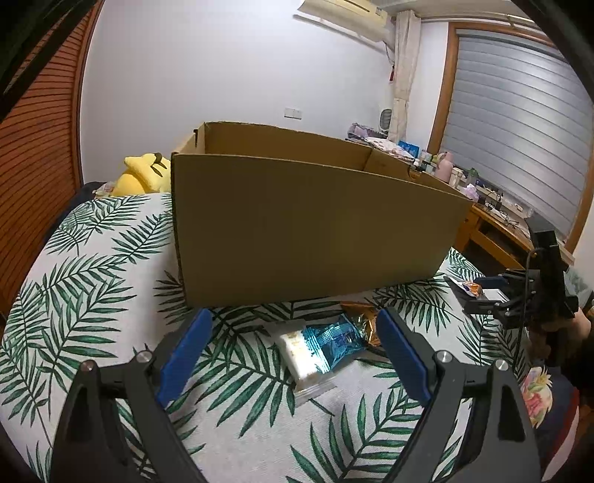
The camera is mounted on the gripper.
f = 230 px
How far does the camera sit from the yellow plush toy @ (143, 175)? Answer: 66.2 centimetres.
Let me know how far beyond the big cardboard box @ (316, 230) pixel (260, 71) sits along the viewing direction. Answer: 132.4 centimetres behind.
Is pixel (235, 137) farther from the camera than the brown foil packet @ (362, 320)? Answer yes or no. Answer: Yes.
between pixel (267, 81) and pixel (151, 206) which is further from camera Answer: Pixel (267, 81) is the farther one.
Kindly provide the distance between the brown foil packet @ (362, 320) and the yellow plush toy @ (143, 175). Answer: Roughly 83.7 centimetres in a straight line.
